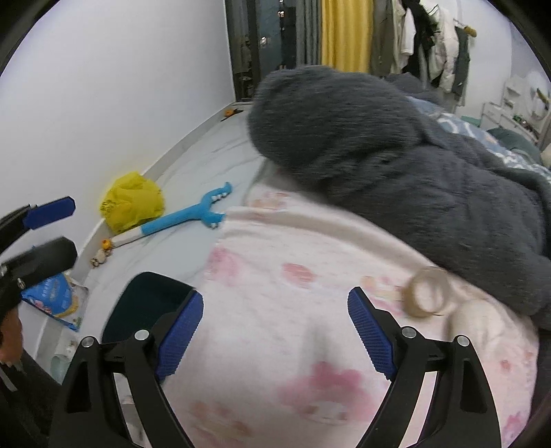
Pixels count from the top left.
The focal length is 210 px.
<question>what depth is the point at [233, 378] at
Use mm. Leave out the unit.</question>
<answer>126</answer>
<question>Which is the far one, the point at [239, 164] or the tape roll @ [427, 293]? Write n/a for anything that's not in the picture.</question>
<answer>point at [239, 164]</answer>
<question>I'm checking: the point at [257, 298] further than 100 mm from the camera? Return a boolean.</question>
<answer>true</answer>
